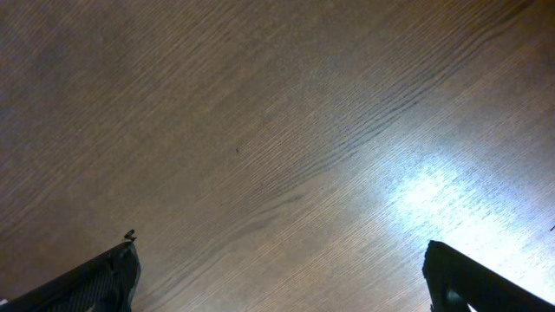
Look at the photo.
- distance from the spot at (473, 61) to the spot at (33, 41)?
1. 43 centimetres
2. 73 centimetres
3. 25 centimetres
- 1
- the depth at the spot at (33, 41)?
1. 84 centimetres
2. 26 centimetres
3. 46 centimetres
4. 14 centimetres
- 2
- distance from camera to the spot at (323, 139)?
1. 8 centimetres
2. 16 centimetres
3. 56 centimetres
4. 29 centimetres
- 4
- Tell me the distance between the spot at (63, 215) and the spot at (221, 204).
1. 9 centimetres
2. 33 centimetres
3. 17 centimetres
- 3
